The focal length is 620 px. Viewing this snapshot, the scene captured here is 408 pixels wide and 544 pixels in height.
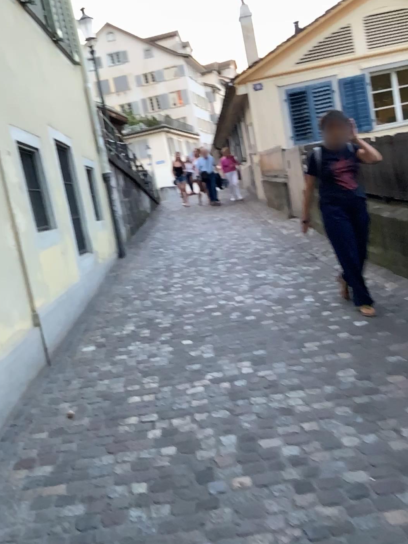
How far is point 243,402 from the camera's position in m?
3.43

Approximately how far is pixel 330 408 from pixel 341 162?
88.8 inches

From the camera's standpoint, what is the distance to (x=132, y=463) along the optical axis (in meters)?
2.91

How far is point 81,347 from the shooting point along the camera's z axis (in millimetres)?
4943

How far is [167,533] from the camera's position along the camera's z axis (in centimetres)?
234

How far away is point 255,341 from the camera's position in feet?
14.7

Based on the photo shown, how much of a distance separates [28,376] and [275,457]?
2130mm

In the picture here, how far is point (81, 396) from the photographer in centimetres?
386

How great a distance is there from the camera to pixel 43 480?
9.41 ft

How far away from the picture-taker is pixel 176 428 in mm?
3217

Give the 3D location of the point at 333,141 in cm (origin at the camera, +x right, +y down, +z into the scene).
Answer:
(98, -99, 466)

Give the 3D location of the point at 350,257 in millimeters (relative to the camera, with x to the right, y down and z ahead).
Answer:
(1152, -112, 4849)

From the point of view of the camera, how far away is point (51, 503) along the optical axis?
2.66 meters

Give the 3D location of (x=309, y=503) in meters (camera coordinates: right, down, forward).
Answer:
(0.41, 0.89, 2.39)

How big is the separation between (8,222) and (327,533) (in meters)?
3.28
